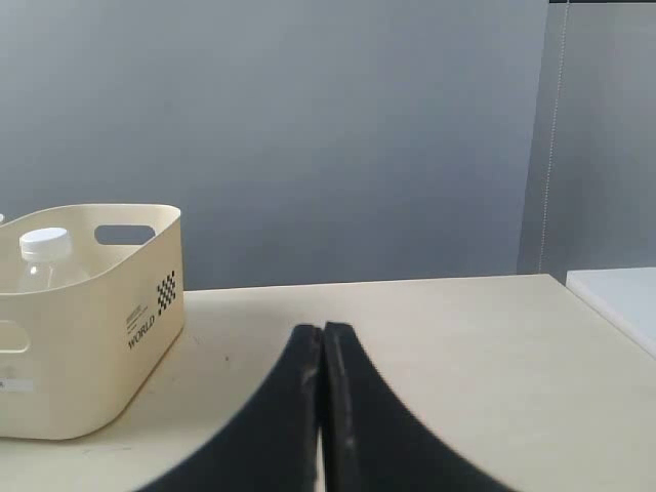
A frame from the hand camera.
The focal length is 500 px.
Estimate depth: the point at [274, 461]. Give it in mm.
65 millimeters.
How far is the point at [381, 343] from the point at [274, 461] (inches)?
Roughly 19.8 inches in a straight line.
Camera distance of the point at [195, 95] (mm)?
The depth is 832 millimeters.
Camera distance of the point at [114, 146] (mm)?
864 millimeters, roughly.
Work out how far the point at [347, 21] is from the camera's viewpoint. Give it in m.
Its depth is about 0.795 meters.
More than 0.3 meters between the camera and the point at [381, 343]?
yep
